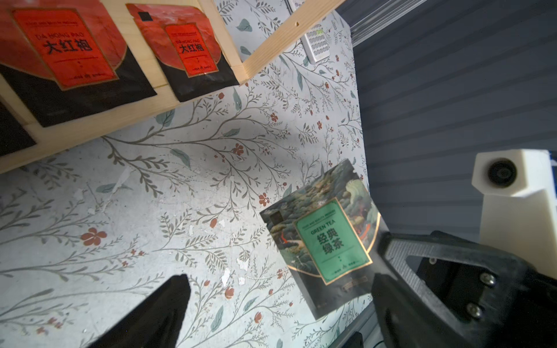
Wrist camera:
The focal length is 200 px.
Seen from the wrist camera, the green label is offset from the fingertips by four centimetres right.
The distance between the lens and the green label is fourteen centimetres.
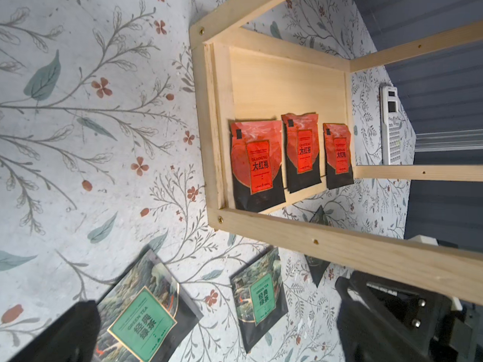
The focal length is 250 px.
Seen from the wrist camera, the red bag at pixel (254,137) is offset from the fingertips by four centimetres right.
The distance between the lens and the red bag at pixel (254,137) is twenty-six centimetres.
